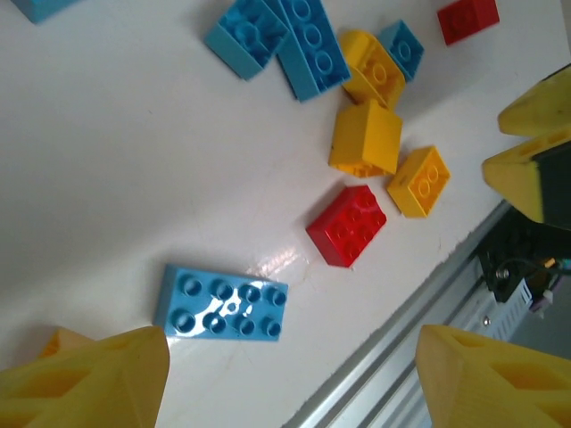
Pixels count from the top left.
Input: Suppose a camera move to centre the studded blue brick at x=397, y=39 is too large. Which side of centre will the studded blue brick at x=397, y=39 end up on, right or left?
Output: Left.
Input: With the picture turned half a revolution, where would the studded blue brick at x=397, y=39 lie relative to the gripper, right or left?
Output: Left.
